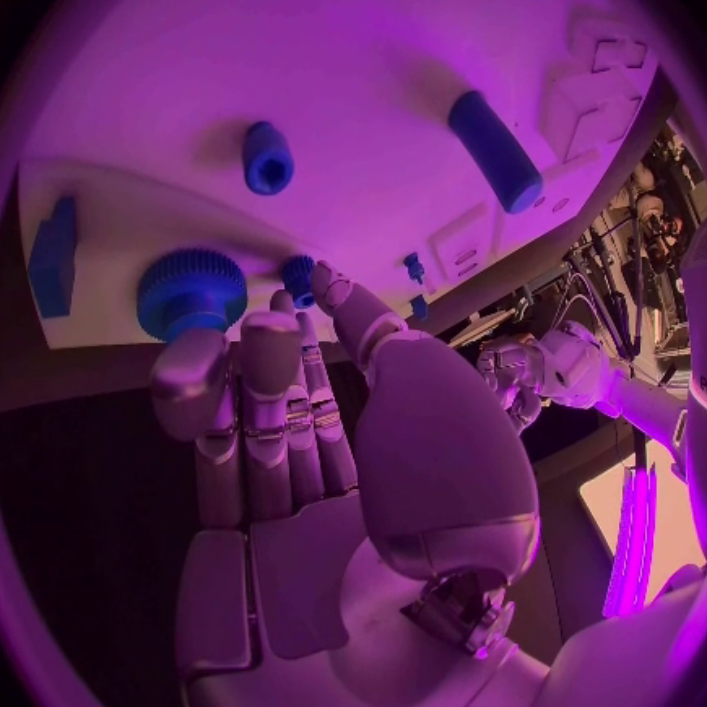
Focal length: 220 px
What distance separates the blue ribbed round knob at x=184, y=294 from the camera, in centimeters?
8.2
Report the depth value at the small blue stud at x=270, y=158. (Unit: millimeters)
43
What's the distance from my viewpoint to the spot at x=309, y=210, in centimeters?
9.3
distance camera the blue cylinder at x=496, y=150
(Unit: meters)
0.049
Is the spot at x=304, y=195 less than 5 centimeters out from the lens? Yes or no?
No.
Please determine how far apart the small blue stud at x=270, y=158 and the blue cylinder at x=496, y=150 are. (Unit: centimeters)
6.6
